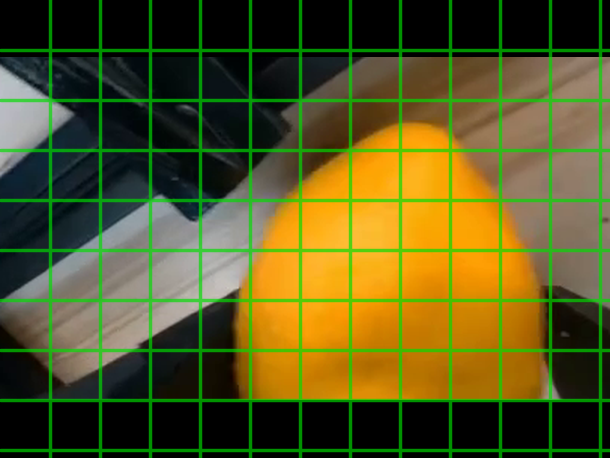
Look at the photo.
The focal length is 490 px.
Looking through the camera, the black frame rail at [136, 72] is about 7 centimetres away.
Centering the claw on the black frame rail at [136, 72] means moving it 4 centimetres left and 5 centimetres up.
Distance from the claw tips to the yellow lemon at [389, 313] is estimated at 4 centimetres.
